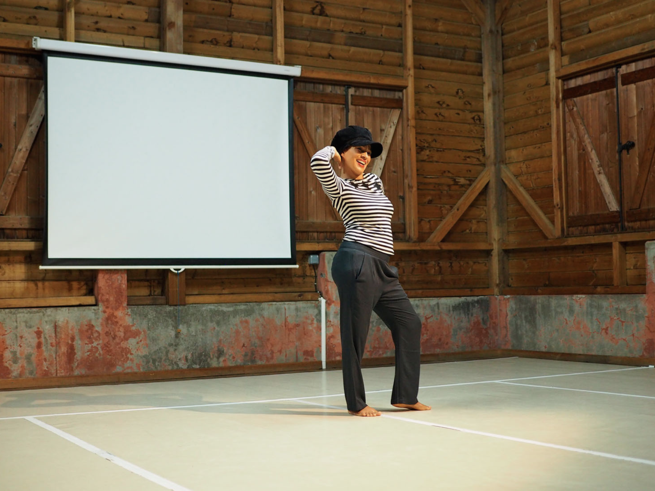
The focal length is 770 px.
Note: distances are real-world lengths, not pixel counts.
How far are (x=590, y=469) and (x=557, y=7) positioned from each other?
6.43 meters

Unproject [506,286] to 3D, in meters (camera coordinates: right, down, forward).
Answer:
(2.03, 0.46, 8.77)

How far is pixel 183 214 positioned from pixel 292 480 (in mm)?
4517

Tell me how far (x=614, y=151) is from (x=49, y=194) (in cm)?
524

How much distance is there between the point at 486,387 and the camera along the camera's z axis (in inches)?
215

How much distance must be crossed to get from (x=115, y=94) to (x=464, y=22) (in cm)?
423

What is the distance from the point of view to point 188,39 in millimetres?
7343

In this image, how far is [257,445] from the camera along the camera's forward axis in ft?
11.0

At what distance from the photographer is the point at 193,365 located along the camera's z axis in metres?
6.92

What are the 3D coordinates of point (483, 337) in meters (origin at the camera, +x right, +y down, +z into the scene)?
(1.72, 1.01, 8.51)

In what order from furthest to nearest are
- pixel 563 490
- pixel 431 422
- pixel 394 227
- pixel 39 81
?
pixel 394 227 → pixel 39 81 → pixel 431 422 → pixel 563 490

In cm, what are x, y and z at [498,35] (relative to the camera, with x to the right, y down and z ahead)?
(199, -244, 899)

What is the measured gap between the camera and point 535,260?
8470 millimetres

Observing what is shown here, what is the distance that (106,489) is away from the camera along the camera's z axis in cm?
260

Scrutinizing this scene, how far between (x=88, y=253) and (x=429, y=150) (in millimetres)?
3874

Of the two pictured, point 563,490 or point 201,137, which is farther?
point 201,137

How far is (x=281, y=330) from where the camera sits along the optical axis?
734 cm

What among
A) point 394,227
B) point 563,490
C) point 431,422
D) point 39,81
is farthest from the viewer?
point 394,227

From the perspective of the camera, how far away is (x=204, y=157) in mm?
7042

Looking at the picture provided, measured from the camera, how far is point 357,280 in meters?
4.09

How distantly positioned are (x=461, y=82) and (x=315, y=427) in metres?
5.91

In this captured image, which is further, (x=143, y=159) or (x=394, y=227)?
(x=394, y=227)

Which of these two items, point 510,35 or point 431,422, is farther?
point 510,35
